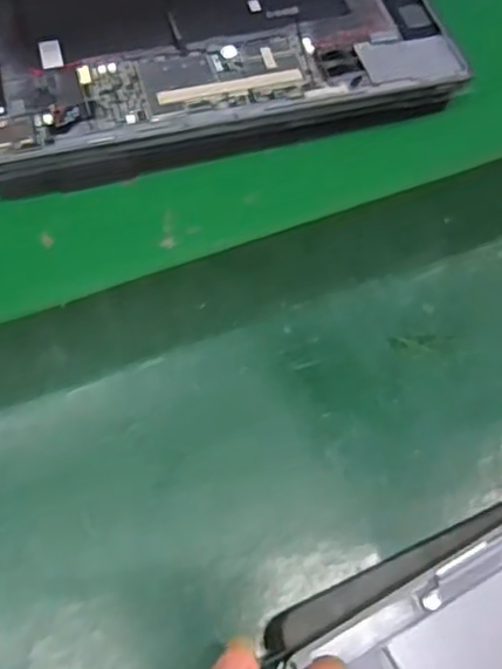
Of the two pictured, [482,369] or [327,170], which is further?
[327,170]

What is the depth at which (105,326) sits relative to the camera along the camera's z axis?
309 millimetres

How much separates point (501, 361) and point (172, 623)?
0.582ft

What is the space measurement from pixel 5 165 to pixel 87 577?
189 mm

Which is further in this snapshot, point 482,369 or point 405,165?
point 405,165

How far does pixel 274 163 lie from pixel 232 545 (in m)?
0.188

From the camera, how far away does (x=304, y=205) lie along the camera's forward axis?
0.349 m

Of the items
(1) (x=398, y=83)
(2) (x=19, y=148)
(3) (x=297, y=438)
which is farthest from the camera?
(1) (x=398, y=83)

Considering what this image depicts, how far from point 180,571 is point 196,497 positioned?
2.8 centimetres

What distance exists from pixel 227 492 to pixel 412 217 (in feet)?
0.525

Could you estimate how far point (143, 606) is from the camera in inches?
10.46

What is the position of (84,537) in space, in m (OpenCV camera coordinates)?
(-0.064, 0.077, 0.272)

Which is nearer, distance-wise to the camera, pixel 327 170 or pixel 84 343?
pixel 84 343

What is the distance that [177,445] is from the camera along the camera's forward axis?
11.44 inches

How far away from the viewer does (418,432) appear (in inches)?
12.17

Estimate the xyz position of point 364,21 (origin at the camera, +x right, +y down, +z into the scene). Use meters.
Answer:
(0.061, -0.170, 0.388)

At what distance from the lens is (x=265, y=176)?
35.9 cm

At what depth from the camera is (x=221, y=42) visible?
373 mm

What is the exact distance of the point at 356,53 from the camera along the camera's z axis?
1.234 ft

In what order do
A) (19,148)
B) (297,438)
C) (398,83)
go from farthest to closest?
(398,83), (19,148), (297,438)

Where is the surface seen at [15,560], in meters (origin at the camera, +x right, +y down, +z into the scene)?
(-0.089, 0.086, 0.268)

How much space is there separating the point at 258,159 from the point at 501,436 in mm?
172

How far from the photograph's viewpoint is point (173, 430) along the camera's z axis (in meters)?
0.292
